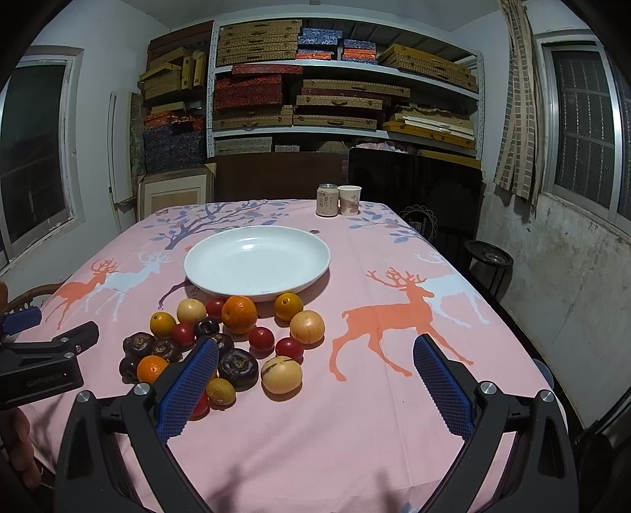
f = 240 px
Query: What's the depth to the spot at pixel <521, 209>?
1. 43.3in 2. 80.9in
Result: 1.
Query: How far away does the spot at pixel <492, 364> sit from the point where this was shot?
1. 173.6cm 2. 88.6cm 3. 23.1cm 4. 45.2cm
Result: 3.
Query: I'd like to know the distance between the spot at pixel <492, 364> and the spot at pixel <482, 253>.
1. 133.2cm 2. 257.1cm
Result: 1.
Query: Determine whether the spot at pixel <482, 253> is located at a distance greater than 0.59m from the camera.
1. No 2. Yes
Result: 2.
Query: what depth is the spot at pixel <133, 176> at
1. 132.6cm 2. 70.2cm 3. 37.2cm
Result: 1.
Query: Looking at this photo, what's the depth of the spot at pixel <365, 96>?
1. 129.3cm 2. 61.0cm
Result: 1.
